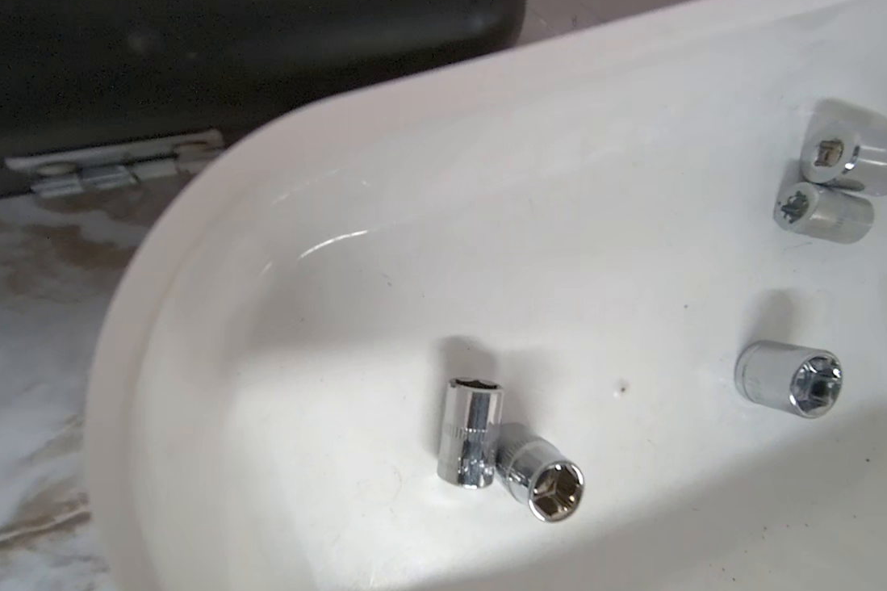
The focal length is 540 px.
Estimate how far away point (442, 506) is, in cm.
15.8
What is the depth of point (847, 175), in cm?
16.0
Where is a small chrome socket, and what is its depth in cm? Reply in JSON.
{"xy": [788, 375], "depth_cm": 15.8}
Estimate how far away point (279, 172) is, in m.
0.075
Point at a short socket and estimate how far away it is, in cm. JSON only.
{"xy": [470, 406], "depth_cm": 14.2}
